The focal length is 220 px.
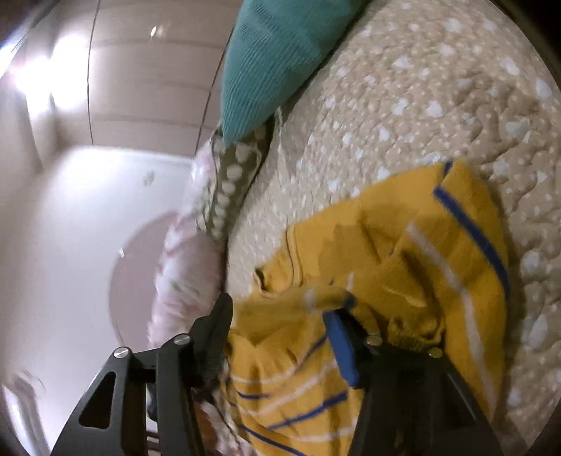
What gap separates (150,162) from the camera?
1923mm

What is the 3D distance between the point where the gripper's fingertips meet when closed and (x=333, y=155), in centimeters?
14.5

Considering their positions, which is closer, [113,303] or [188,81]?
[113,303]

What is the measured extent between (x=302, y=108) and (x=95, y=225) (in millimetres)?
1919

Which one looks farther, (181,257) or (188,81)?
(188,81)

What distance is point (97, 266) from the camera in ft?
3.992

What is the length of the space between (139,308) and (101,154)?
185.6cm

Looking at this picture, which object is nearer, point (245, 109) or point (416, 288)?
point (416, 288)

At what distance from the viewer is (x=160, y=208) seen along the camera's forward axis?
5.540 ft

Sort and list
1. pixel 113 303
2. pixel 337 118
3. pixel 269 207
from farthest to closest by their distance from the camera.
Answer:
pixel 113 303
pixel 269 207
pixel 337 118

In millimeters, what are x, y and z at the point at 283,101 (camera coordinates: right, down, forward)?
(9, -213, 278)

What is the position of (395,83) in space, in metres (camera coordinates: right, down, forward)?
(0.091, -0.122, 0.113)

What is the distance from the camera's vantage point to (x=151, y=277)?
4.441 feet

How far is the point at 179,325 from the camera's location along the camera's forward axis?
1.823 ft

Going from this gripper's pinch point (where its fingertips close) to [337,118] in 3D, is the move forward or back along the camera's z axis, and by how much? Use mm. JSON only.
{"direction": "forward", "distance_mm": 56}

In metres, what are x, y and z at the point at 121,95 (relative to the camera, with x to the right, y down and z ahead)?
(-1.469, -1.376, 1.261)

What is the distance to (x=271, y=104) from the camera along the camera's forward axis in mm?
273

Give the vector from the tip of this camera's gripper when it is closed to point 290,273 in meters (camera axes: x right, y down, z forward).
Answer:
(0.013, -0.003, 0.096)

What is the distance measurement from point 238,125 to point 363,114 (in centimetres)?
20.0

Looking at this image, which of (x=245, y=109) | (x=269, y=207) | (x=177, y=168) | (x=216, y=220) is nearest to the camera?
(x=245, y=109)

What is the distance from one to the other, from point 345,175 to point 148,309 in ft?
4.925

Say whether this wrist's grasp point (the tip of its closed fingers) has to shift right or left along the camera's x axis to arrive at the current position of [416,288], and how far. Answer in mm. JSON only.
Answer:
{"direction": "right", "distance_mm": 60}

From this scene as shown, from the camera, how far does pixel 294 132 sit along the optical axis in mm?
283

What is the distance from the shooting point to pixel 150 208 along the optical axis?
65.03 inches

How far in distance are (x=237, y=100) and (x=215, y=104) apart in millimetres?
1791

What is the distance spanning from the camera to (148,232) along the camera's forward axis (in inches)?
59.88

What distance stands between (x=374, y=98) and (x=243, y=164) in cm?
29.4
